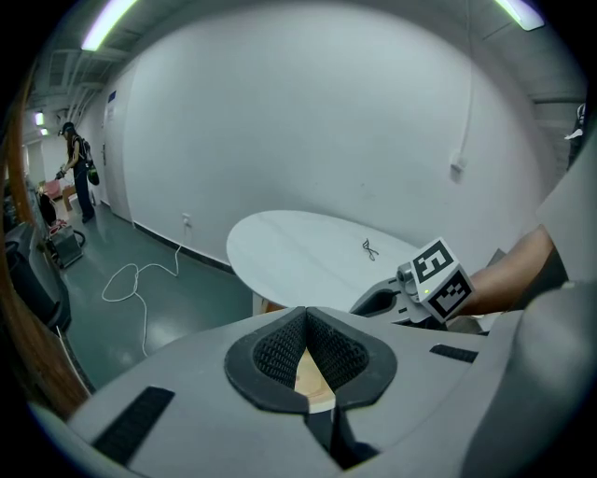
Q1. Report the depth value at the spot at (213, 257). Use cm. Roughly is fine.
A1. ~115cm

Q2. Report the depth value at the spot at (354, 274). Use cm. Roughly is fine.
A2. ~39cm

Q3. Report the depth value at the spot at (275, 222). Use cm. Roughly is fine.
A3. ~55cm

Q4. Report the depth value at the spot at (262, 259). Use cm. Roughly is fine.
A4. ~35cm

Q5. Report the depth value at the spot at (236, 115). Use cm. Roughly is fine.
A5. ~63cm

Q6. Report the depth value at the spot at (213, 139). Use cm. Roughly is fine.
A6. ~71cm

